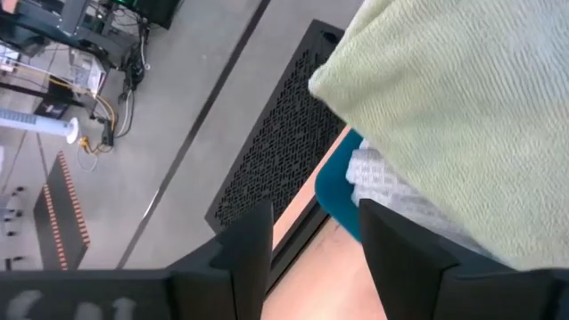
Between pixel (356, 64) and pixel (307, 274), the one that comes first in depth is pixel (356, 64).
The camera sees pixel (507, 150) at a depth of 15.1 centimetres.
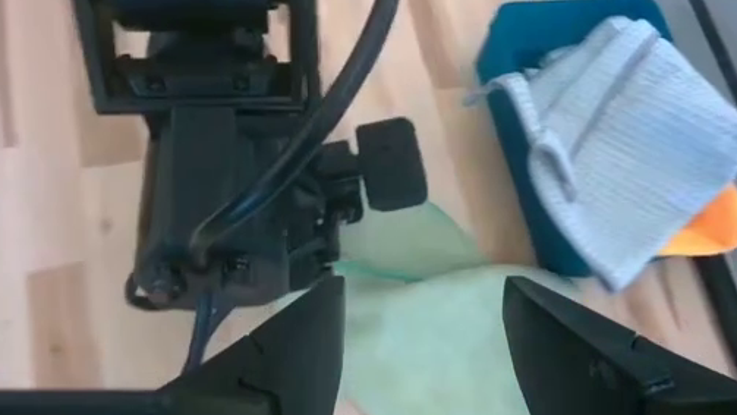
Between pixel (682, 285) and pixel (711, 22), the one that comes first in depth is pixel (682, 285).
The camera sees pixel (648, 355) at a depth of 6.5 centimetres.
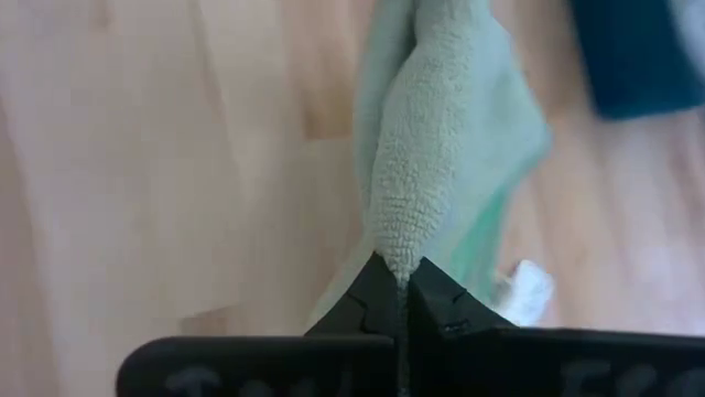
Between pixel (215, 373) and pixel (282, 97), the one that comes first in depth is pixel (215, 373).
The camera sees pixel (315, 297) at a depth of 19.9 centimetres.
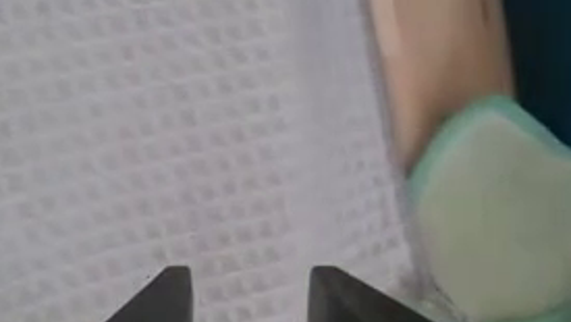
The camera sees pixel (497, 94) at a depth of 28.3 centimetres.
